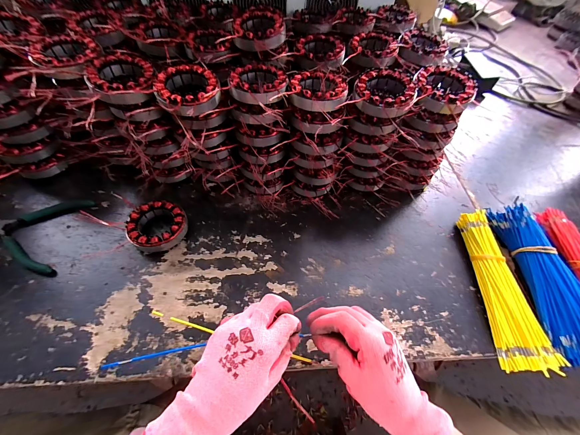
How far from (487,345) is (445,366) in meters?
0.626

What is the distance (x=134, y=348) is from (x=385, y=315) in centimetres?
34.0

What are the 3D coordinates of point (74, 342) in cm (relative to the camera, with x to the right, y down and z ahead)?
(-27.3, 15.9, 31.2)

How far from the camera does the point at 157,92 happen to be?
1.082 feet

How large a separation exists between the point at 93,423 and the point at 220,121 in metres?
0.505

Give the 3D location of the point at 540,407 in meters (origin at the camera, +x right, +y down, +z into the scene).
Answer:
(0.796, 0.604, 0.783)

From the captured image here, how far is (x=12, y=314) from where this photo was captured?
0.325m

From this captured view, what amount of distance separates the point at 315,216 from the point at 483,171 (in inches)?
15.64

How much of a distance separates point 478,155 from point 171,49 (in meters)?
0.662

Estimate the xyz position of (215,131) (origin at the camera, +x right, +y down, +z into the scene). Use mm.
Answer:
(-118, -137, 392)

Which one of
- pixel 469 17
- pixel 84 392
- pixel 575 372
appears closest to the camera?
pixel 84 392

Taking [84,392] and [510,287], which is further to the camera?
[84,392]

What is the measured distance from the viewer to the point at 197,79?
36.6 centimetres

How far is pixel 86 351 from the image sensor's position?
12.14 inches

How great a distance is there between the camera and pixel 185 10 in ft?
1.575

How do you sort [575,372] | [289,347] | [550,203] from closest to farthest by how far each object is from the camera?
[289,347] → [550,203] → [575,372]

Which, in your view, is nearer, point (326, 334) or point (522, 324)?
point (326, 334)

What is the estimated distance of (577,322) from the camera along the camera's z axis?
33.7cm

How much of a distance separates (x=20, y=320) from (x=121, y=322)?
126mm

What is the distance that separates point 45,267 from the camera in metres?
0.355

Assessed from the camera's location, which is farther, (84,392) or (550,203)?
(84,392)

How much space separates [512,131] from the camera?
2.068 feet

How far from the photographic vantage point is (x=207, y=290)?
363mm
